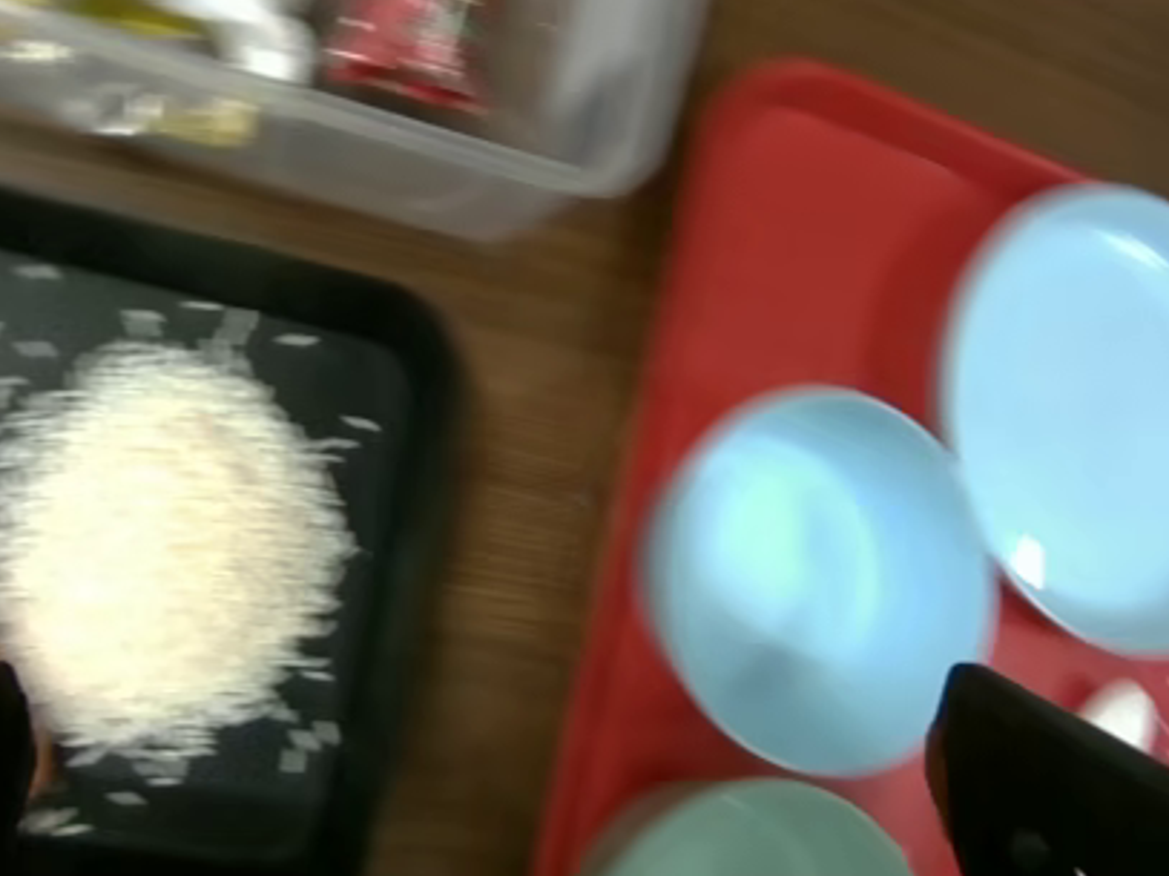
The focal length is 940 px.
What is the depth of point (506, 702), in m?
0.307
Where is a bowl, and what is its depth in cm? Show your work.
Pixel: (817, 567)
Opposite edges: (715, 723), (925, 431)
Span in pixels = sqrt((925 - 715)**2 + (723 - 431)**2) = 360 px
True span ~ 11.9 cm
Distance = focal length * true span / span in pixels = 940 * 11.9 / 360 = 31.1 cm
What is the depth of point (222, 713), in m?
0.281
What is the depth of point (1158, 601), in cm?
37.0
